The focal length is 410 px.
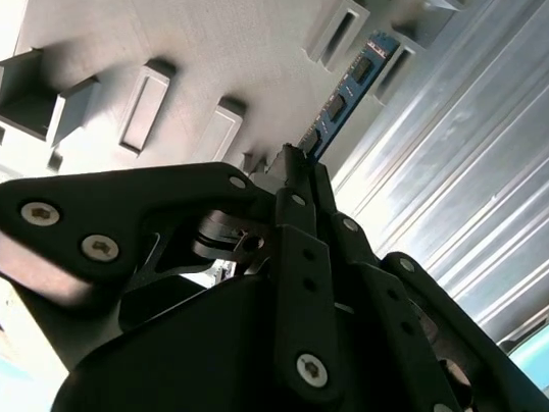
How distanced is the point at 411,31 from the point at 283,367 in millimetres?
219

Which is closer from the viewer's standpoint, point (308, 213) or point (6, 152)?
point (308, 213)

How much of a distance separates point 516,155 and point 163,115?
23.3 centimetres

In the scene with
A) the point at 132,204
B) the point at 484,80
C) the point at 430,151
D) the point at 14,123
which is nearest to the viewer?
the point at 132,204

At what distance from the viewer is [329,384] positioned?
6.6cm

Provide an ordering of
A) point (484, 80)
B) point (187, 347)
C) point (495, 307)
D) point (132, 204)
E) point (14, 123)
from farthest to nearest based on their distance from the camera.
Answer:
point (495, 307) > point (484, 80) > point (14, 123) > point (132, 204) > point (187, 347)

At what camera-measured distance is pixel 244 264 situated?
11.5cm

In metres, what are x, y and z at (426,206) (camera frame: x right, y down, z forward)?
(0.109, 0.000, 0.290)

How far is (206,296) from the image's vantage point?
80 millimetres

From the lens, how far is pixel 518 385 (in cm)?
9.3

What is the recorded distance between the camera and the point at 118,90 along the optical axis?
245 millimetres

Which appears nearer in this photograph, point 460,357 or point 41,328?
point 41,328

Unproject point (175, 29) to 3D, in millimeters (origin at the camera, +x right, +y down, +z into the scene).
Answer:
(-56, -100, 227)

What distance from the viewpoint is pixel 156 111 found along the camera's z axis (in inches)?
9.59

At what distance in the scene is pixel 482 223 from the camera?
11.71 inches

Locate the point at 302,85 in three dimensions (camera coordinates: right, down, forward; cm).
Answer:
(1.7, -7.3, 24.3)

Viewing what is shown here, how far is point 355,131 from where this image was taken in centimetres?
25.7

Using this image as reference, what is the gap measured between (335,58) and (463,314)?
0.487ft

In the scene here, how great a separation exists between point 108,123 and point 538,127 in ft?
0.91

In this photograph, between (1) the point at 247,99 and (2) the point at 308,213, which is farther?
(1) the point at 247,99

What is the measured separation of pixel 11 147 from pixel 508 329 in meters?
0.42

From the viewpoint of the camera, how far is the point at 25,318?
7.2cm

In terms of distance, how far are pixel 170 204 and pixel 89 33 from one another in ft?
0.60
